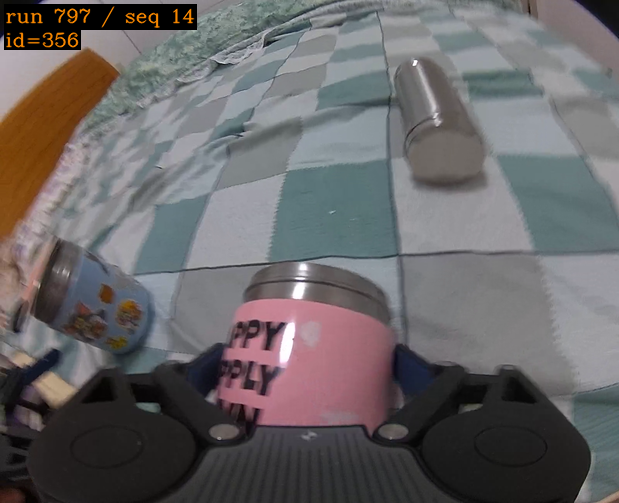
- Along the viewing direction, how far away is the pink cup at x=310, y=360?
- I'd say 0.097m.
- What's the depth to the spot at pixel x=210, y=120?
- I'd say 0.429m.
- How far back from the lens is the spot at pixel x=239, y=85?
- The depth is 0.471m.
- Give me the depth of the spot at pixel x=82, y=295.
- Depth: 0.180m.
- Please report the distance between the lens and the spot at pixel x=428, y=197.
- About 0.202m.
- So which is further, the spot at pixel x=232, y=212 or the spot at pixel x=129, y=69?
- The spot at pixel x=129, y=69.
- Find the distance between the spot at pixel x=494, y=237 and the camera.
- Estimated at 0.166m.
